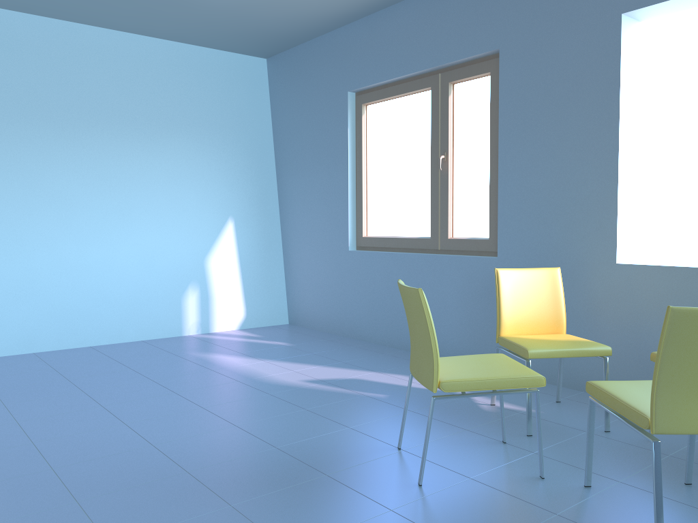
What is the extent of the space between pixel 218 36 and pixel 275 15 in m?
0.73

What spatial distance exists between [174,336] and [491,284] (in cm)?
268

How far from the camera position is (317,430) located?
2.71 meters

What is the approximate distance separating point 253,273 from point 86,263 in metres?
1.42

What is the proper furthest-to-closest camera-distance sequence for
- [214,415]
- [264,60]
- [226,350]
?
[264,60], [226,350], [214,415]

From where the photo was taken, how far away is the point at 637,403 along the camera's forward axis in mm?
1825

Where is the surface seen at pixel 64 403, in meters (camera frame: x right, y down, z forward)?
(-1.48, 0.74, 3.15)

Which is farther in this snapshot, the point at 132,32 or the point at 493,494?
the point at 132,32

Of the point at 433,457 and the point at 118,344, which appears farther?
the point at 118,344

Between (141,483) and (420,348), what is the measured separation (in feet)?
3.66

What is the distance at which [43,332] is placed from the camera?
4443mm

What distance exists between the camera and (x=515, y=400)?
3162mm

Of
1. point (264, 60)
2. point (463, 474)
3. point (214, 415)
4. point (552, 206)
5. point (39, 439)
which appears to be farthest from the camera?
point (264, 60)

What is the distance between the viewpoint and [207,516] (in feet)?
6.29

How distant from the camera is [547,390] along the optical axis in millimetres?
3338

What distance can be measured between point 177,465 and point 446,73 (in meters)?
2.99

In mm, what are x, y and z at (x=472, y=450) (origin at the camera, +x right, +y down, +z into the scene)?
(504, 771, 2462)

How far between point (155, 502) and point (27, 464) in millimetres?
689

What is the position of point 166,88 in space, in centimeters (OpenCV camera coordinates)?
(-154, -146, 510)

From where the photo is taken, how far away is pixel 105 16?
4.56 meters

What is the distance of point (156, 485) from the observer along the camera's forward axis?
2.15 meters

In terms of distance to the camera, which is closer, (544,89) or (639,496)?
(639,496)

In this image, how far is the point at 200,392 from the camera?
3.34m
